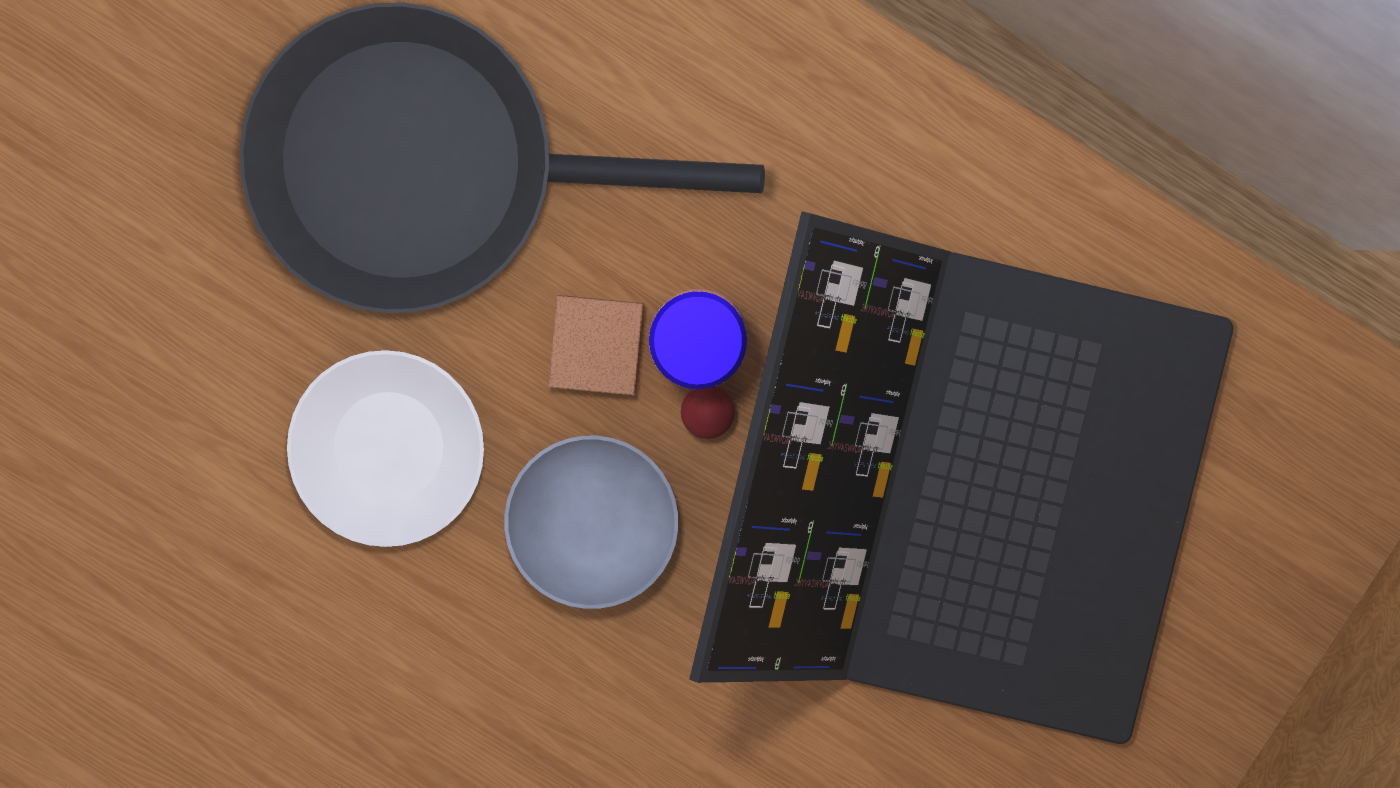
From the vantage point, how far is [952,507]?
2.054 m

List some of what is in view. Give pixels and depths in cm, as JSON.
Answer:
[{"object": "plate", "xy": [385, 448], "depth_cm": 206.1}, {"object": "box", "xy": [596, 345], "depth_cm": 202.9}]

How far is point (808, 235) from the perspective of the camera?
187.0 cm

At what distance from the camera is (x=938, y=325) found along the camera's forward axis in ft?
6.714

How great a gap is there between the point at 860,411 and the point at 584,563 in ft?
0.853

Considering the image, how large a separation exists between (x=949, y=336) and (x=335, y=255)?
49.0cm

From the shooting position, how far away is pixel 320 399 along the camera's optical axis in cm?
204.6

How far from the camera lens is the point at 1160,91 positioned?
2.666m

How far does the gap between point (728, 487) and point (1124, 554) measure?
1.045ft

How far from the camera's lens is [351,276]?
6.700ft

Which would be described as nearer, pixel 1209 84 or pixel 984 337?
pixel 984 337

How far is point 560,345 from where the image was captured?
202.9 cm

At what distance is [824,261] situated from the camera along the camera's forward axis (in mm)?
1894

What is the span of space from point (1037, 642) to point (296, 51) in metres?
0.745

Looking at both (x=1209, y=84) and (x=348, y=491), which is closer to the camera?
(x=348, y=491)

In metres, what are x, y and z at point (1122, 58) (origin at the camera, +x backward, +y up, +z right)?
(-2.615, 0.338, 0.426)

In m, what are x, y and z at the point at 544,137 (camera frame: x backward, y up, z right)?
(-2.006, 0.198, -0.120)
